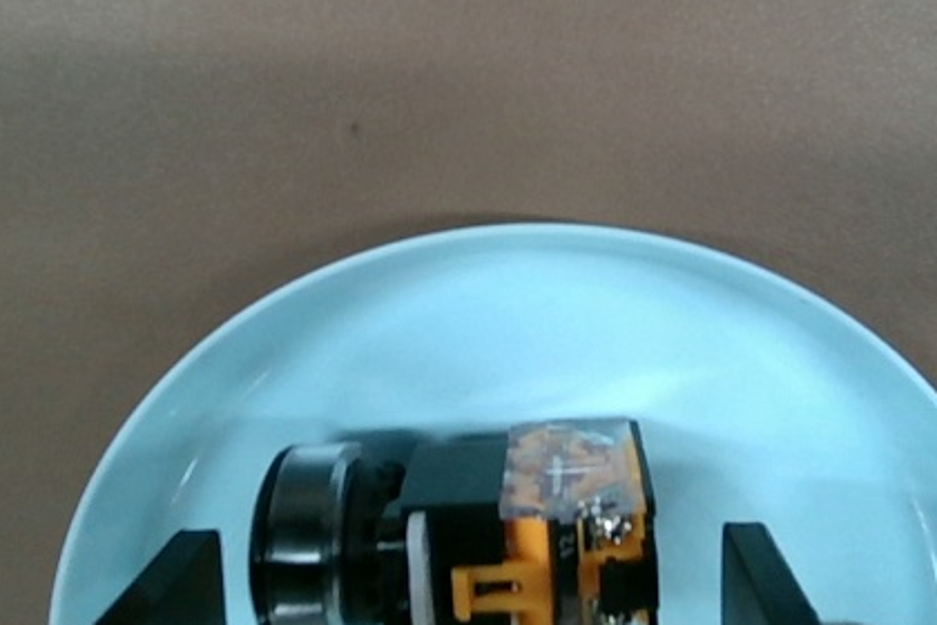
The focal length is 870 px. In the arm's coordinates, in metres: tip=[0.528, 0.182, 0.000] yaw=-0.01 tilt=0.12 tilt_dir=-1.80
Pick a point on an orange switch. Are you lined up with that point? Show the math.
Orange switch: pixel (525, 572)
Where the gripper would land: (476, 544)
Gap right in the picture ≈ 0.011 m
Gap up in the picture ≈ 0.011 m, ignoring height (the point only appears below the landing spot because of the viewpoint)
Picture right, in the arm's axes = (cos(yaw), sin(yaw)) = (cos(-0.01), sin(-0.01)) = (1.000, -0.010)
Picture up, in the arm's axes = (-sin(yaw), cos(yaw)) = (0.010, 1.000)
Move = gap right * picture right + gap up * picture up = 0.011 * (1.000, -0.010) + 0.011 * (0.010, 1.000) = (0.011, 0.011) m
New position = tip + move = (0.528, 0.182) + (0.011, 0.011) = (0.539, 0.193) m
Distance to move = sqrt(0.011^2 + 0.011^2) = 0.016 m
Lined up (within 0.02 m)? 0.016 < 0.02, so yes
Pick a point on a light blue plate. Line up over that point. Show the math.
Light blue plate: pixel (795, 387)
Where the gripper would land: (476, 544)
Gap right in the picture ≈ 0.062 m
Gap up in the picture ≈ 0.028 m
Picture right, in the arm's axes = (cos(yaw), sin(yaw)) = (cos(-0.01), sin(-0.01)) = (1.000, -0.010)
Picture up, in the arm's axes = (-sin(yaw), cos(yaw)) = (0.010, 1.000)
Move = gap right * picture right + gap up * picture up = 0.062 * (1.000, -0.010) + 0.028 * (0.010, 1.000) = (0.062, 0.027) m
New position = tip + move = (0.528, 0.182) + (0.062, 0.027) = (0.590, 0.209) m
Distance to move = sqrt(0.062^2 + 0.027^2) = 0.068 m
Lined up already (within 0.02 m)? 0.068 >= 0.02, so no
